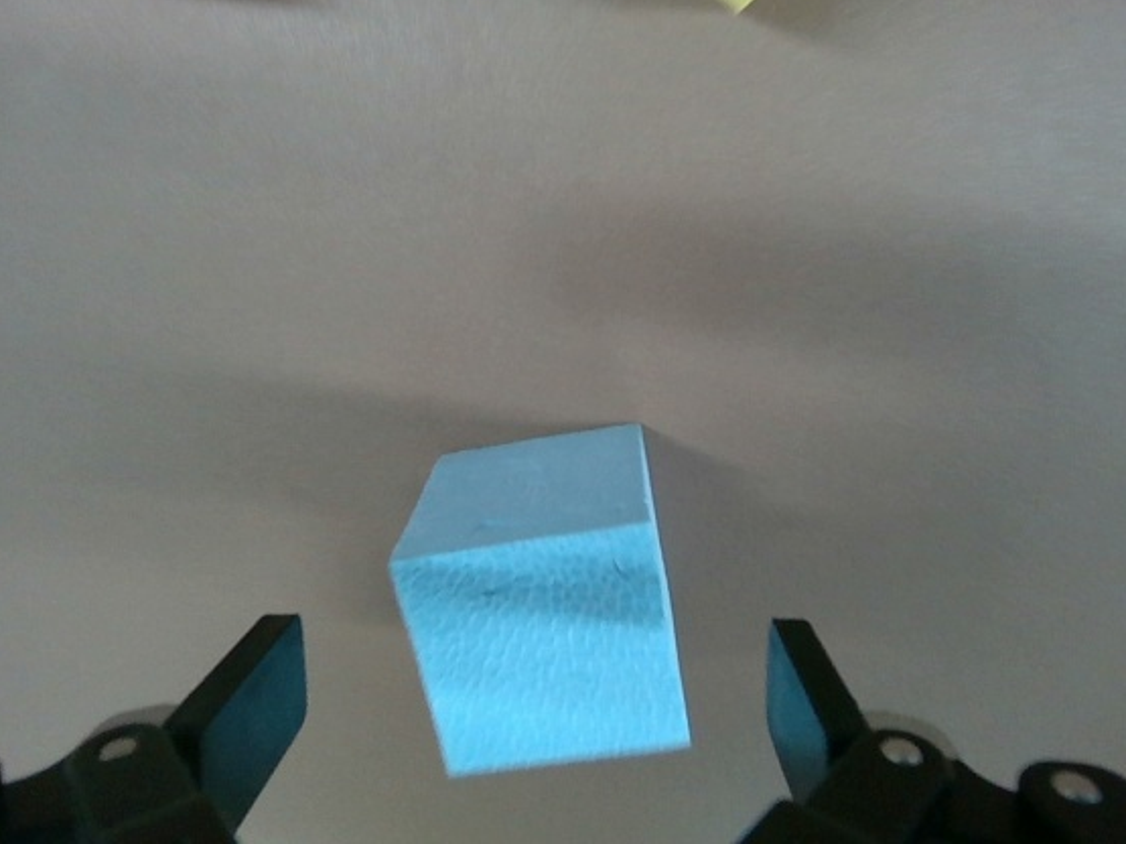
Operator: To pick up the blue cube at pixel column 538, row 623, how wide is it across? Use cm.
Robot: 6.0 cm
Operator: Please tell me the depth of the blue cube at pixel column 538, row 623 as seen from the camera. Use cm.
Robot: 17.7 cm
